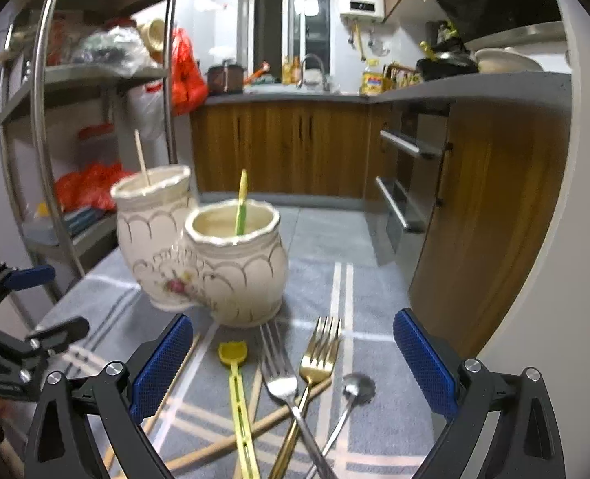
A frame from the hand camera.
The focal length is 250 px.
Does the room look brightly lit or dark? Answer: The room looks brightly lit.
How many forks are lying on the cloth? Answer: There are two forks lying on the cloth.
Is the separation between the spot at 201,315 and the camera under 100 millimeters? Reply YES or NO. Answer: NO
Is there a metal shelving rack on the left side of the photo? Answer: Yes, a metal shelving rack stands on the left.
Is the tabletop near 375,435 farther from the camera than the spot at 234,211? Reply YES or NO. Answer: NO
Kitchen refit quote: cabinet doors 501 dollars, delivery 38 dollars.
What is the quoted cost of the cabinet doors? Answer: The cabinet doors are quoted at 501 dollars.
Find the depth of the spot at 372,55. Roughly is fine. Answer: Depth: 1546 millimeters.
Estimate the true distance between the spot at 234,211 and the tabletop near 375,435. Roughly is fine. Answer: They're about 228 millimeters apart.
